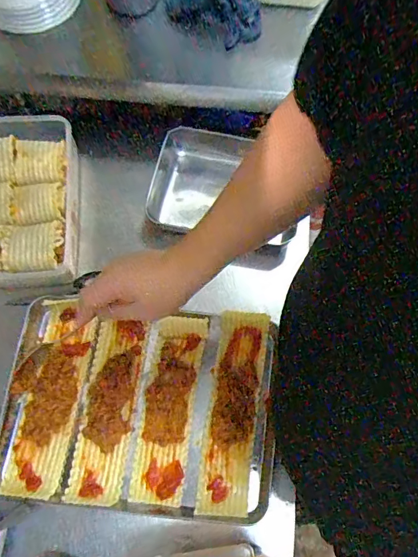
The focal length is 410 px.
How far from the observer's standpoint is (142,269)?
1.616ft

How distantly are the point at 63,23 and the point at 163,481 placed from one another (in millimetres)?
755

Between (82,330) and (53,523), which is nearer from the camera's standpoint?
(53,523)

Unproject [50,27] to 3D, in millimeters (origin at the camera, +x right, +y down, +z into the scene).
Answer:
(-251, -397, 784)

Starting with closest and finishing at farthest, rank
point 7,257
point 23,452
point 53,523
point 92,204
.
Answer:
point 53,523, point 23,452, point 7,257, point 92,204

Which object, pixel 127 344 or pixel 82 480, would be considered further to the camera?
pixel 127 344

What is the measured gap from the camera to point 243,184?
47.6 centimetres

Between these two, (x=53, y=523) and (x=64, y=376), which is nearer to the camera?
(x=53, y=523)

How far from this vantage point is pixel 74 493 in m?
0.561

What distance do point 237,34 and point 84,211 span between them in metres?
0.384

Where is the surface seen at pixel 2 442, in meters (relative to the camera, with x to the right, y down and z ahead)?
(-0.298, 0.243, 0.603)

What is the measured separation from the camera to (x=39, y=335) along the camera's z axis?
0.676m

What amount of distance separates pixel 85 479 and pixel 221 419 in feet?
0.689

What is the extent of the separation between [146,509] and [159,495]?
0.083 ft

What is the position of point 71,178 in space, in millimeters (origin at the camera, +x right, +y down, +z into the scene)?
(-218, -153, 735)

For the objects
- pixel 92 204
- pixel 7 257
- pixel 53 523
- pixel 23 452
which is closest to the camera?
pixel 53 523

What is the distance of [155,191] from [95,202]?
0.106 metres

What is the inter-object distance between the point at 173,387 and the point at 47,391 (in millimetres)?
185

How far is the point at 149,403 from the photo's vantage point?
61.8cm

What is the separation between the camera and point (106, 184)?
0.777 meters

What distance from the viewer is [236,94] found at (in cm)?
74.2

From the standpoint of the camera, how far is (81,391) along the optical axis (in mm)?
632

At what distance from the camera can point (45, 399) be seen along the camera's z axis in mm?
619
